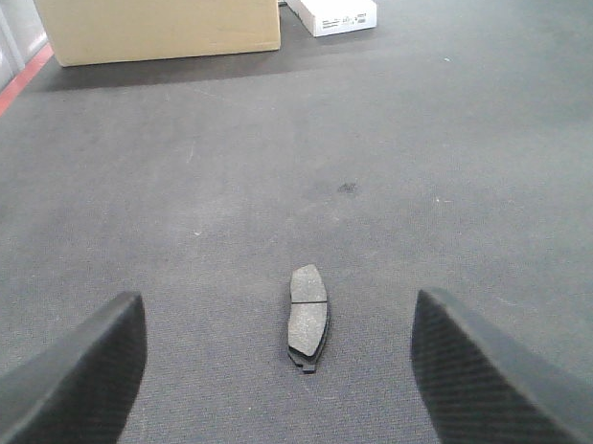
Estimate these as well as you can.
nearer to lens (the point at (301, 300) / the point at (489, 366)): The point at (489, 366).
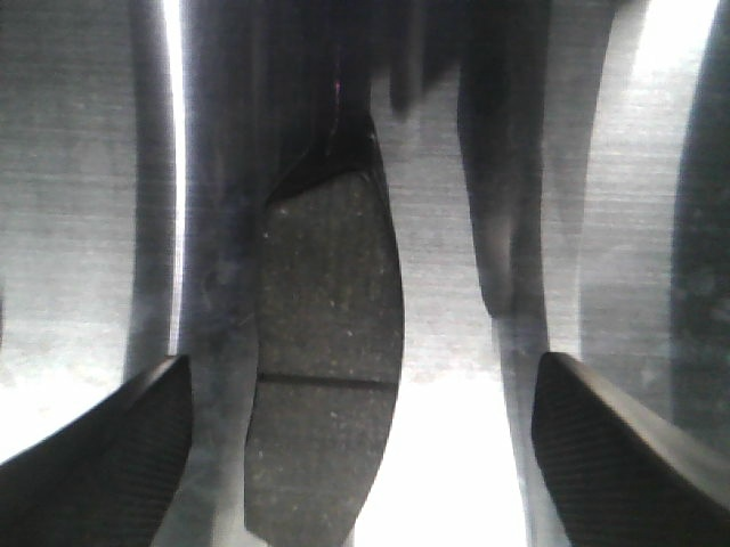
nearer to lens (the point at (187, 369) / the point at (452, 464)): The point at (187, 369).
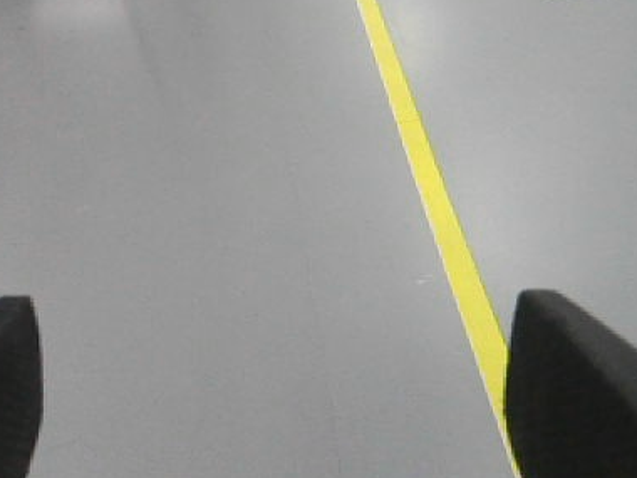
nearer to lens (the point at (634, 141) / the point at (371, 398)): The point at (371, 398).
